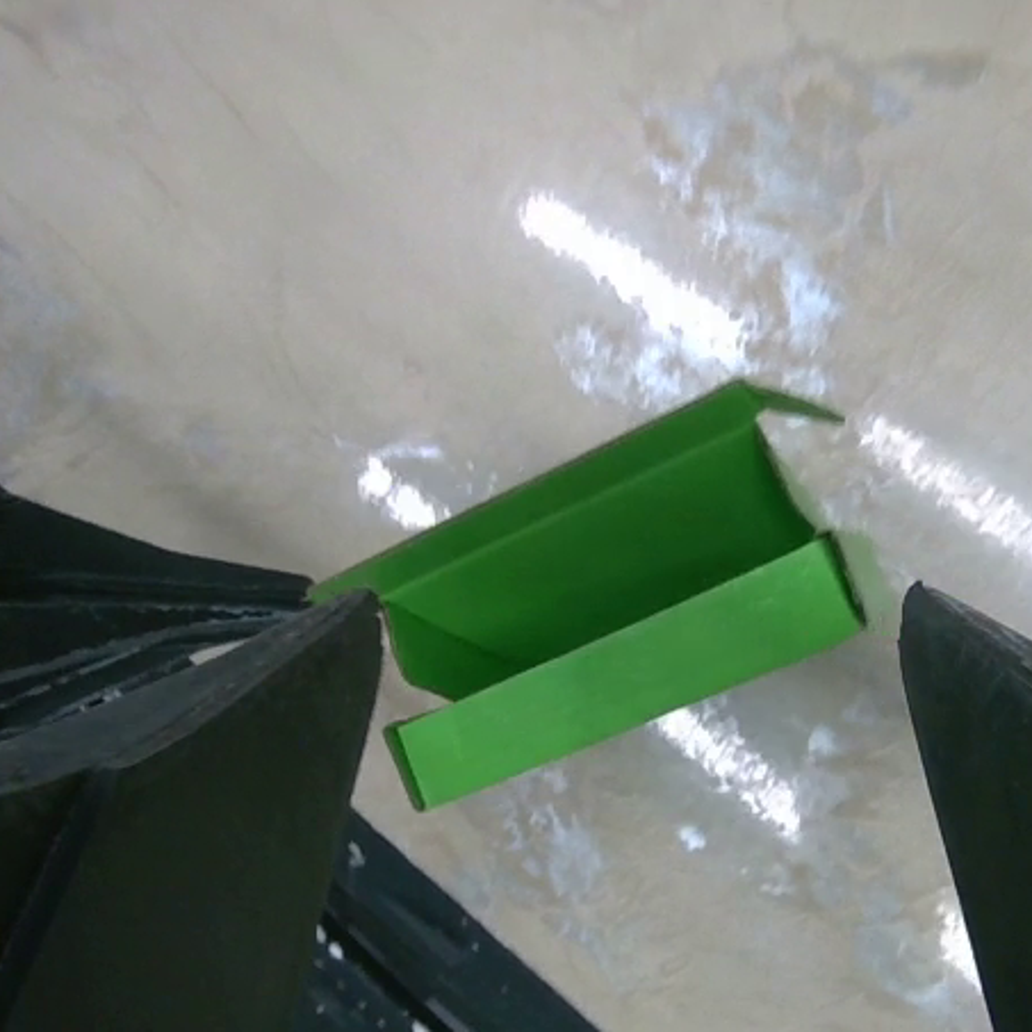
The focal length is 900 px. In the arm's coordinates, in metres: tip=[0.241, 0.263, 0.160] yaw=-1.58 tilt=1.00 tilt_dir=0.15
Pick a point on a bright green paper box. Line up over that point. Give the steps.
Bright green paper box: at (659, 570)
Spot straight below the gripper: (703, 601)
Error right in the image: about -0.024 m
Error up in the image: about 0.008 m
Image right, in the arm's axes = (cos(yaw), sin(yaw)) = (cos(-1.58), sin(-1.58)) = (-0.009, -1.000)
Image up, in the arm's axes = (-sin(yaw), cos(yaw)) = (1.000, -0.009)
Move = error right * image right + error up * image up = -0.024 * (-0.009, -1.000) + 0.008 * (1.000, -0.009) = (0.008, 0.024) m
Target = tip + move = (0.241, 0.263) + (0.008, 0.024) = (0.249, 0.287) m
Distance to move = sqrt(0.008^2 + 0.024^2) = 0.025 m
Lined up before the move (within 0.02 m)? 0.025 >= 0.02, so no
